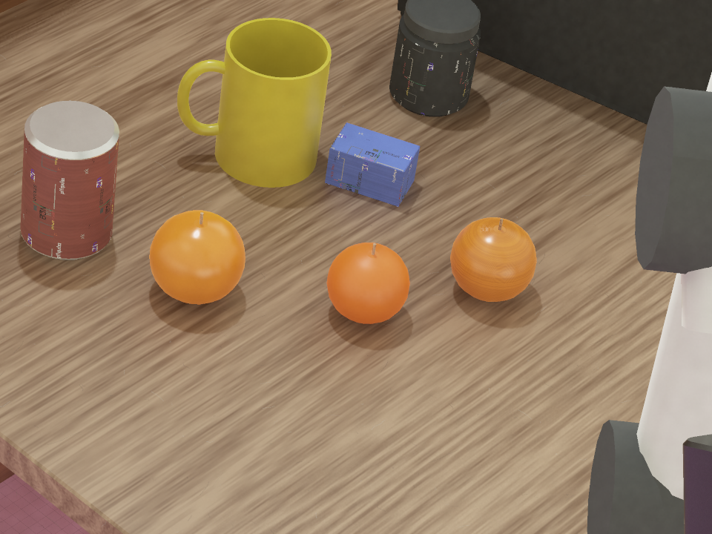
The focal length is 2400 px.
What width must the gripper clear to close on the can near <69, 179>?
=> 0.07 metres
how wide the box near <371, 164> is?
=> 0.08 metres
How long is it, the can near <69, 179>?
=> 0.13 metres
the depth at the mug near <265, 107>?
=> 1.97 metres
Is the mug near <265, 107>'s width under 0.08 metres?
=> no
